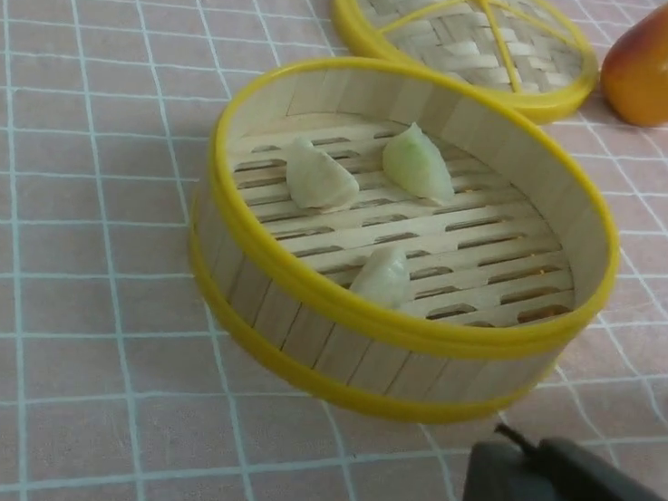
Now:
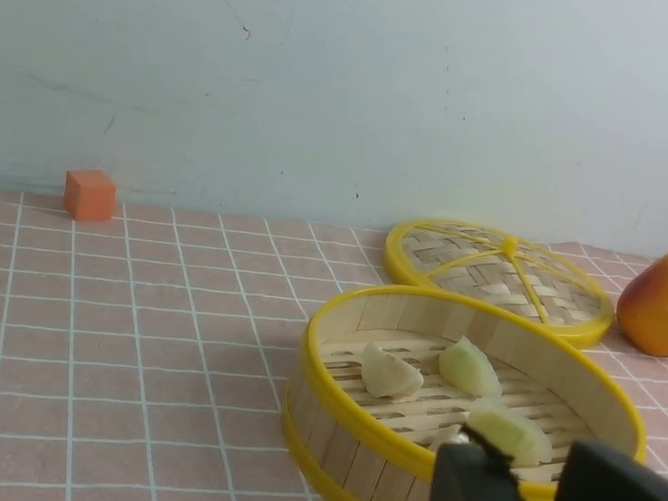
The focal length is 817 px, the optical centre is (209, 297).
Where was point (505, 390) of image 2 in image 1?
[458, 188]
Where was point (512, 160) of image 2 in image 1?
out of view
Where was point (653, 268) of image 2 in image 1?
[651, 18]
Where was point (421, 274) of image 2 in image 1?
[375, 30]
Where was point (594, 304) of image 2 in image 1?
[575, 64]
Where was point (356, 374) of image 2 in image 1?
[281, 176]
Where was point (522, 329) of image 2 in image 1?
[486, 109]
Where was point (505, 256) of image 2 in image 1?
[477, 4]
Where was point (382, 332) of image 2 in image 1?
[318, 116]
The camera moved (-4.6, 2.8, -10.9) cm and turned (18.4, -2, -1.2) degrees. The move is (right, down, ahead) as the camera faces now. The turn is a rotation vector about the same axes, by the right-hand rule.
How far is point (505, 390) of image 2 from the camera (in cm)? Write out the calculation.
Same point in image 1: (458, 188)
Lens distortion: small
Without the rotation = (458, 188) rotated by (-18.4, 2, 1.2) degrees = (492, 459)
Shift in y = 459 - 390 = 69 px
Pixels from centre = 459 - 297 = 162 px
Depth = (focal length × move down - pixels from centre × move ahead) / shift = (817 × 2.8 - 162 × (-10.9)) / 69 = (2287.6 - (-1765.8)) / 69 = 4053.4 / 69 = 58.7 cm
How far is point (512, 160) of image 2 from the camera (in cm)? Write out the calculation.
Same point in image 1: out of view, so can't triangulate
Depth ≈ 83.9 cm
